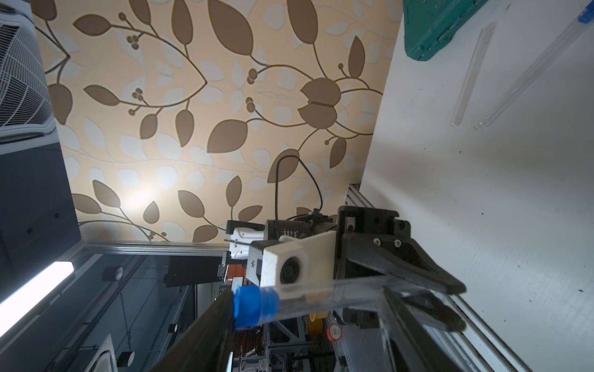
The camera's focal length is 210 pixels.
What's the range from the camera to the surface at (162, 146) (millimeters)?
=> approx. 676 millimeters
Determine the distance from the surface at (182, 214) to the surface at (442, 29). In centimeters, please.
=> approx. 89.4 centimeters
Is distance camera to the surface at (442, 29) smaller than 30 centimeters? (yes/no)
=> no
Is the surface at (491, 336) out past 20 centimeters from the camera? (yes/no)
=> yes
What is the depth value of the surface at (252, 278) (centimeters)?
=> approx. 18.5 centimeters
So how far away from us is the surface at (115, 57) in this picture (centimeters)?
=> approx. 57.5 centimeters
